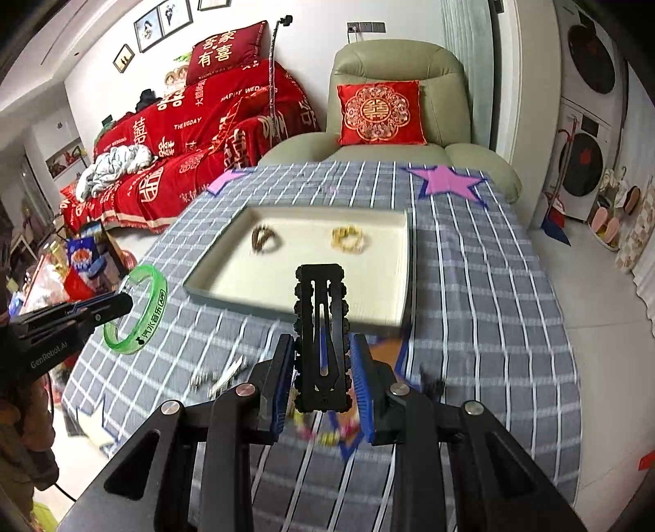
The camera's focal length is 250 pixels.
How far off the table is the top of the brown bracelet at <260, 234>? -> about 2.4 cm
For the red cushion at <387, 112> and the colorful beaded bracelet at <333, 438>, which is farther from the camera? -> the red cushion
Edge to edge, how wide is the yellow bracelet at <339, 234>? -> about 4.8 cm
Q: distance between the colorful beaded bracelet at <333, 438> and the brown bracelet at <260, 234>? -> about 32.3 cm
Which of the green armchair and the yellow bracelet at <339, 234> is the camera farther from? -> the green armchair
